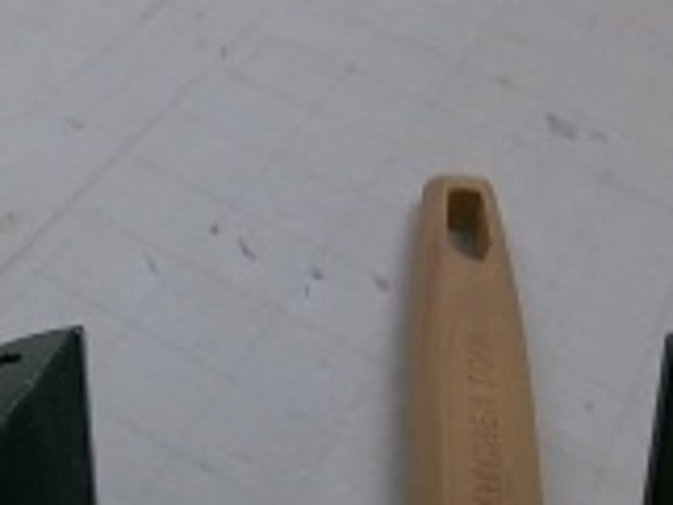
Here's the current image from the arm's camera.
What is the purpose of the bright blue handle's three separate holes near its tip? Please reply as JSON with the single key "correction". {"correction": "The handle is tan rather than bright blue, and only one hole is visible near its tip."}
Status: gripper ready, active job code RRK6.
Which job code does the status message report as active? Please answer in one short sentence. The active job code is RRK6.
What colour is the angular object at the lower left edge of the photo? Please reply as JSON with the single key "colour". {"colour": "black"}
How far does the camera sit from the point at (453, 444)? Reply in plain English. In this image, the depth of the point at (453, 444) is roughly 15.3 centimeters.
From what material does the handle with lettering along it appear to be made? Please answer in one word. Wood
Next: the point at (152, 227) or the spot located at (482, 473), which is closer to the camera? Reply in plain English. Between the point at (152, 227) and the spot located at (482, 473), the one more in the foreground is the spot located at (482, 473).
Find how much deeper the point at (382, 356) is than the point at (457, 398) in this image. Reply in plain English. The depth offset of the point at (382, 356) relative to the point at (457, 398) is 2.4 centimeters.
